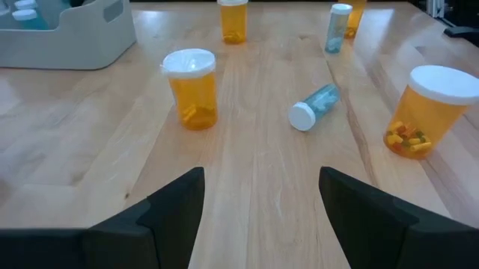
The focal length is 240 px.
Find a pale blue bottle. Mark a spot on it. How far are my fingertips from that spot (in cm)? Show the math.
Where the fingertips would meet: pixel (264, 179), depth ≈ 11.0 cm
Pale blue bottle: pixel (310, 109), depth ≈ 22.0 cm
Ahead = object depth − fingertip depth = 22.0 − 11.0 = 11.0 cm
Right of the fingertips ≈ 5.2 cm
Down from the fingertips ≈ -4.4 cm
Total distance = √(ahead² + right² + down²) = √(11.0² + 5.2² + (-4.4)²) = 12.9 cm
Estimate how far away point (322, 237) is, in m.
0.159
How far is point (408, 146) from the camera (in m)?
0.202
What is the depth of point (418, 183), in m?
0.188
